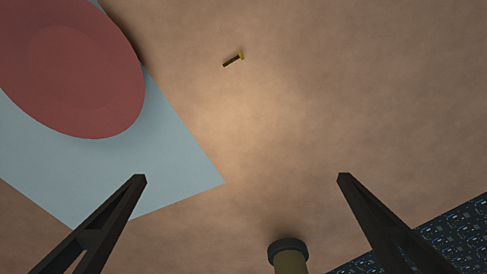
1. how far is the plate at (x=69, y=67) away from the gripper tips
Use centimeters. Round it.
31 cm.
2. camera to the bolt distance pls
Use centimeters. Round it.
27 cm.
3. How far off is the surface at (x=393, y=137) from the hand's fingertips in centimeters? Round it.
34 cm.
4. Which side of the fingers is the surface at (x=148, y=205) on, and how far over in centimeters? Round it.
18 cm to the left.
